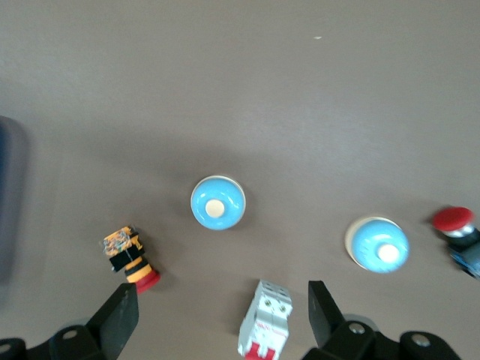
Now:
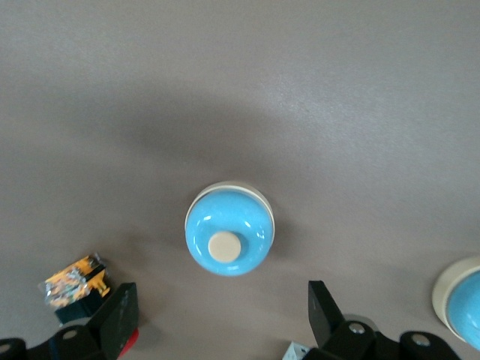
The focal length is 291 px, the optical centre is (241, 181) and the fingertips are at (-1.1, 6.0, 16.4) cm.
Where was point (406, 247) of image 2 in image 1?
[326, 211]
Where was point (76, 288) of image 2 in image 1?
[123, 242]
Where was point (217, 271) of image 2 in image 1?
[210, 226]
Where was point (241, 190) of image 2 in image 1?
[224, 178]
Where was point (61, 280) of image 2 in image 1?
[114, 238]
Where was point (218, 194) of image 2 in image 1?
[210, 181]
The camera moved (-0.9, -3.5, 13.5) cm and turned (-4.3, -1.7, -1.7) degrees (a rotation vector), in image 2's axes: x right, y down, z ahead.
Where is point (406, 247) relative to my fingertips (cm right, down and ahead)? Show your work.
Match in image 1: (326, 211)
Lens distortion: small
Corrected for the turn = (326, 211) rotated by (4.3, 1.7, 1.7) degrees = (334, 192)
Disparity in x = 334 − 406 = -72 px
Pixels from centre = 334 − 241 = 93 px
Depth = (focal length × move right − pixels from centre × move ahead) ÷ disparity = (291 × (-0.9) − 93 × 13.5) ÷ (-72) = (-261.9 − 1255.5) ÷ (-72) = -1517.4 ÷ (-72) = 21.1 cm
Right of the camera = (x − centre x) × depth ÷ focal length = (406 − 241) × 21.1 ÷ 291 = 12.0 cm
Down from the camera = (y − centre y) × depth ÷ focal length = (247 − 181) × 21.1 ÷ 291 = 4.8 cm
Offset = (right, down, depth) − fingertips = (12.0, 4.8, 21.1) − (-1.1, 6.0, 16.4) = (13.1, -1.2, 4.7) cm
Would closing now pinch that exact spot? no
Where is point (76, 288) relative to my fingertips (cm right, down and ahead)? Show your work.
Match in image 1: (123, 242)
Lens distortion: small
Corrected for the turn = (123, 242) rotated by (4.3, 1.7, 1.7) degrees = (133, 216)
Disparity in y = 216 − 288 = -72 px
Pixels from centre = 216 − 181 = 35 px
Depth = (focal length × move down − pixels from centre × move ahead) ÷ disparity = (291 × (-3.5) − 35 × 13.5) ÷ (-72) = (-1018.5 − 472.5) ÷ (-72) = -1491 ÷ (-72) = 20.7 cm
Right of the camera ≈ -11.9 cm
Down from the camera ≈ 7.7 cm
Offset = (right, down, depth) − fingertips = (-11.9, 7.7, 20.7) − (-1.1, 6.0, 16.4) = (-10.8, 1.7, 4.3) cm
Would closing now pinch that exact spot? no
